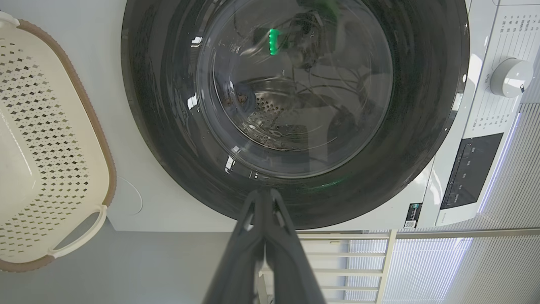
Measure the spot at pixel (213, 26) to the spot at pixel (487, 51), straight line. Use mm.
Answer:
About 379 mm.
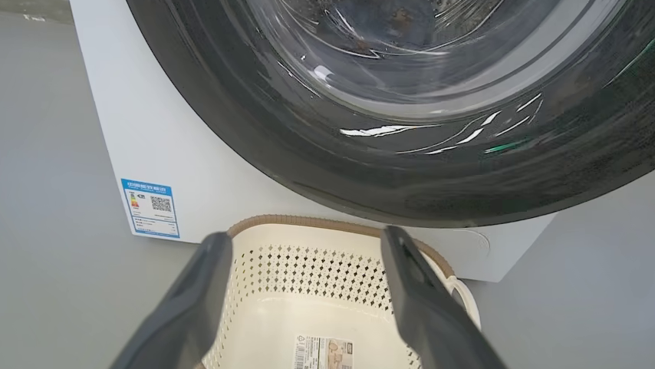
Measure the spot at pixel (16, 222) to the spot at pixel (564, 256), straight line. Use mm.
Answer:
About 937 mm.
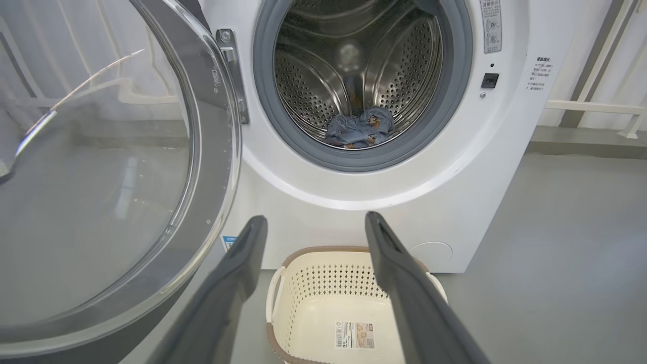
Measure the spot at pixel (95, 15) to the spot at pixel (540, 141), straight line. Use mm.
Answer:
About 1524 mm.
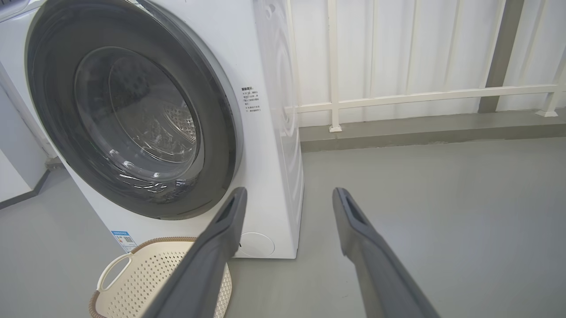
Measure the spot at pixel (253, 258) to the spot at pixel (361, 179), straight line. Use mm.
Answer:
About 567 mm.
